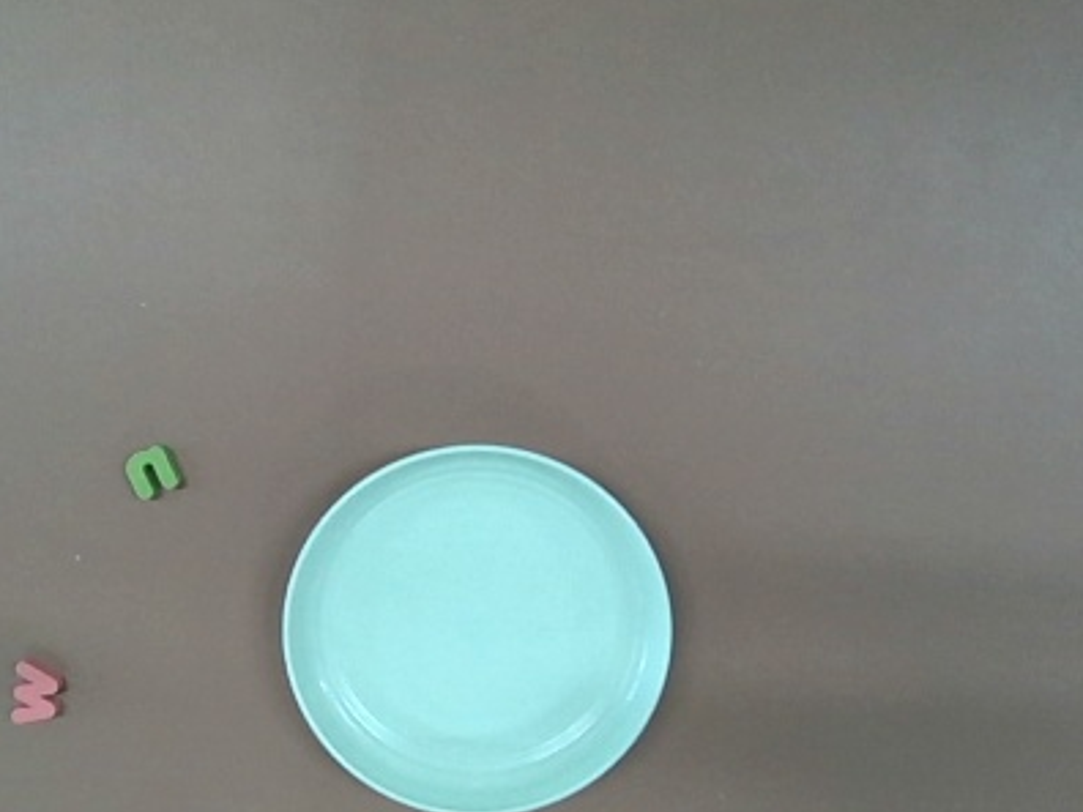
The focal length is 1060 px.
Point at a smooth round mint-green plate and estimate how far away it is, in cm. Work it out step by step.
Pixel: (474, 608)
Endpoints: (283, 631), (671, 631)
Size in the image = 671 − 283 = 388 px
Physical size ≈ 20.0 cm
Distance from the camera = focal length × physical size ÷ size in the image = 1060 × 20.0 ÷ 388 = 54.6 cm
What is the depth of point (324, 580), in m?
0.55
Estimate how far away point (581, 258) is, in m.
0.53
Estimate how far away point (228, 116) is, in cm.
52.2
